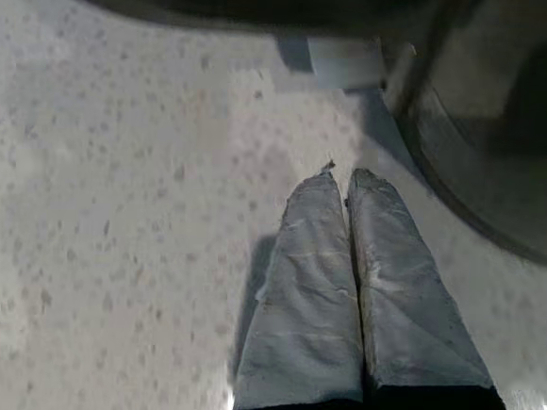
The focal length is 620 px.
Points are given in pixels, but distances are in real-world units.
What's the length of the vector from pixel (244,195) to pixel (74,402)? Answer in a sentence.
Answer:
The distance separating pixel (244,195) and pixel (74,402) is roughly 8.9 cm.
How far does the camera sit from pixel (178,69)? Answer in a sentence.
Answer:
The image puts pixel (178,69) at a depth of 21.0 cm.
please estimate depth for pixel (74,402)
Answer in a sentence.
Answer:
Relative to the camera, pixel (74,402) sits at a depth of 19.9 cm.
